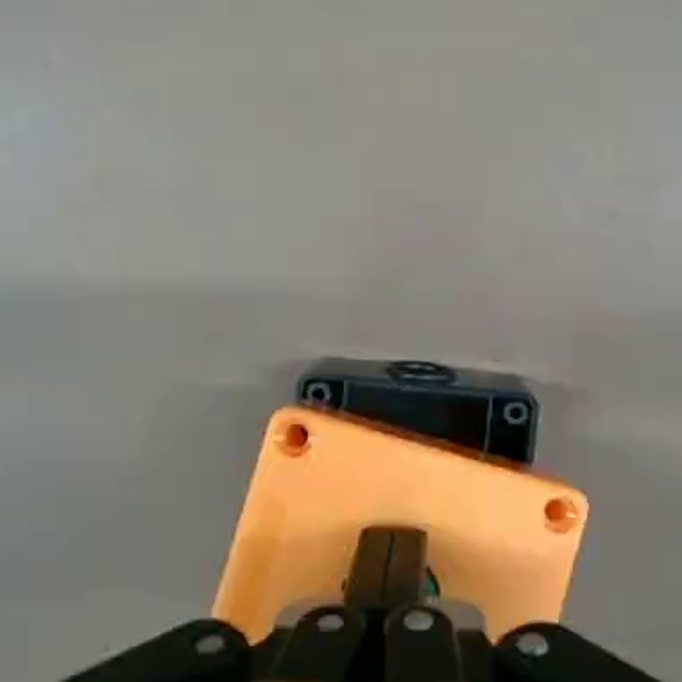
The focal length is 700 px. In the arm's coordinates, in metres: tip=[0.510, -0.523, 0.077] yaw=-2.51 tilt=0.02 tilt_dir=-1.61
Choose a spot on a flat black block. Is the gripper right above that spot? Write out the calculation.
Flat black block: at (417, 403)
Going straight down, the gripper lands at: (408, 467)
Gap right in the image ≈ 0.004 m
Gap up in the image ≈ 0.028 m
Image right, in the arm's axes = (cos(yaw), sin(yaw)) = (cos(-2.51), sin(-2.51)) = (-0.807, -0.590)
Image up, in the arm's axes = (-sin(yaw), cos(yaw)) = (0.590, -0.807)
Move = gap right * image right + gap up * image up = 0.004 * (-0.807, -0.590) + 0.028 * (0.590, -0.807) = (0.013, -0.025) m
Goal = tip + move = (0.510, -0.523) + (0.013, -0.025) = (0.523, -0.548) m
Length of the move = sqrt(0.013^2 + (-0.025)^2) = 0.028 m
Lined up (within 0.02 m)? 0.028 >= 0.02, so no
